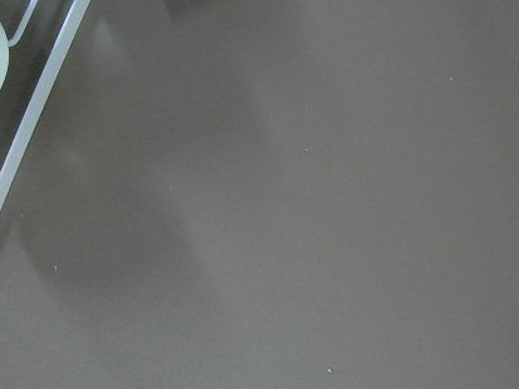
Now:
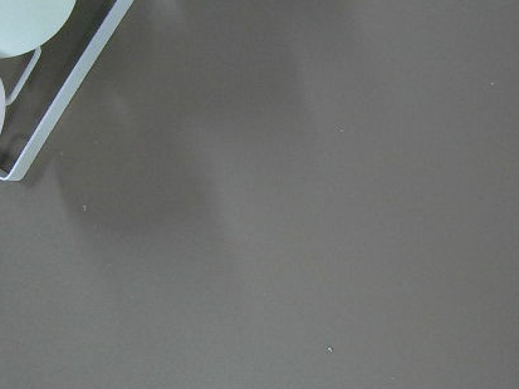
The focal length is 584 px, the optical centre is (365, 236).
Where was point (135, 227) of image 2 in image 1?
[110, 279]
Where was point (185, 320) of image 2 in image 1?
[178, 364]
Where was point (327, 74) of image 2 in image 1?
[282, 93]
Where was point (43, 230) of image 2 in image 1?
[16, 296]
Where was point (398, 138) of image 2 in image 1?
[365, 148]
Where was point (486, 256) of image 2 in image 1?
[471, 253]
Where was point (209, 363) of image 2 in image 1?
out of view
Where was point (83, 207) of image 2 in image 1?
[53, 267]
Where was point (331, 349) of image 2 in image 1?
[330, 369]
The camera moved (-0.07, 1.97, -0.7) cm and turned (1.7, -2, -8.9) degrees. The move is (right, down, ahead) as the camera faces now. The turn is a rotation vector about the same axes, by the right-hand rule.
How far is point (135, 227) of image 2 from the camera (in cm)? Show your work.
Same point in image 1: (110, 279)
Lens distortion: small
Without the rotation = (110, 279) rotated by (-1.7, 2, 8.9) degrees = (129, 258)
Disparity in y = 258 − 227 = 31 px
Pixels from centre = 258 − 236 = 22 px
Depth = (focal length × move down − pixels from centre × move ahead) ÷ disparity = (584 × 1.97 − 22 × (-0.7)) ÷ 31 = (1150.48 − (-15.4)) ÷ 31 = 1165.88 ÷ 31 = 37.6 cm
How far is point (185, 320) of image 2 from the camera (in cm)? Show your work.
Same point in image 1: (178, 364)
Lens distortion: small
Without the rotation = (178, 364) rotated by (-1.7, 2, 8.9) degrees = (180, 352)
Disparity in y = 352 − 320 = 32 px
Pixels from centre = 352 − 236 = 116 px
Depth = (focal length × move down − pixels from centre × move ahead) ÷ disparity = (584 × 1.97 − 116 × (-0.7)) ÷ 32 = (1150.48 − (-81.2)) ÷ 32 = 1231.68 ÷ 32 = 38.5 cm
